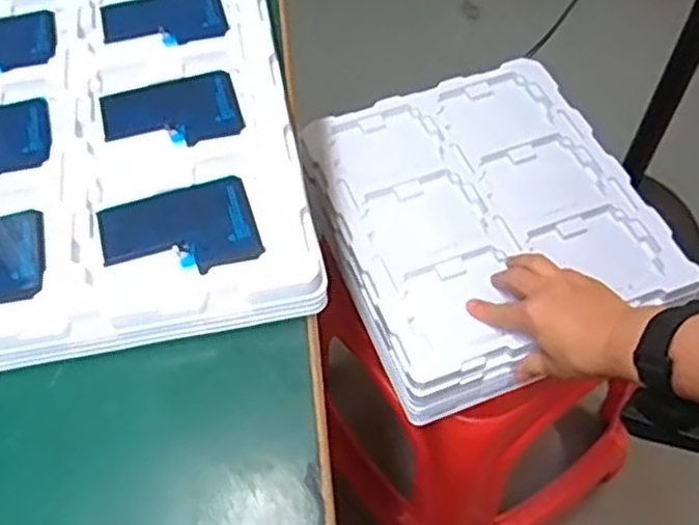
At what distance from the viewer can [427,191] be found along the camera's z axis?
0.72 meters

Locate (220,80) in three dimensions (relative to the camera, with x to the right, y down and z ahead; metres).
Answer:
(-0.088, -0.124, 0.503)

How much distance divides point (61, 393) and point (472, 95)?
1.787 ft

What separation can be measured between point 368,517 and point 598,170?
22.70 inches

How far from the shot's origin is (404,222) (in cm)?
70.3

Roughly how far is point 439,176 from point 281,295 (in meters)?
0.36

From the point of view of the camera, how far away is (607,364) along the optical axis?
531 millimetres

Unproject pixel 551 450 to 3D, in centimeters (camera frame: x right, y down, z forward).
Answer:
(30.5, 28.5, 111.4)

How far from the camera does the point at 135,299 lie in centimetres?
40.2

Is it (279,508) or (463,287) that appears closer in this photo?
(279,508)

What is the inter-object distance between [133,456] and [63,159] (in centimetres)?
19.1

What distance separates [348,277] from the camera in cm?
70.4

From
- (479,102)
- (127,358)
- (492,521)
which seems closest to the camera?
(127,358)

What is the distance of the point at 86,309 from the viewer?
0.40 m

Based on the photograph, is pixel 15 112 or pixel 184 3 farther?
pixel 184 3

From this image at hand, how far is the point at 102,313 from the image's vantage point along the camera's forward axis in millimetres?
395

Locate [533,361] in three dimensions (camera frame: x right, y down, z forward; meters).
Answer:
(0.152, 0.082, 0.609)

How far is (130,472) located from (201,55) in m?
0.29

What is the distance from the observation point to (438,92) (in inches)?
31.17

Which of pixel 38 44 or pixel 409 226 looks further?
pixel 409 226

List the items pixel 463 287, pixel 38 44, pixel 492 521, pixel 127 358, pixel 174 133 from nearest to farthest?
1. pixel 127 358
2. pixel 174 133
3. pixel 38 44
4. pixel 463 287
5. pixel 492 521

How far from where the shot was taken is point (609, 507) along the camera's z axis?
40.11 inches

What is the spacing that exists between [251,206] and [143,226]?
6.4cm
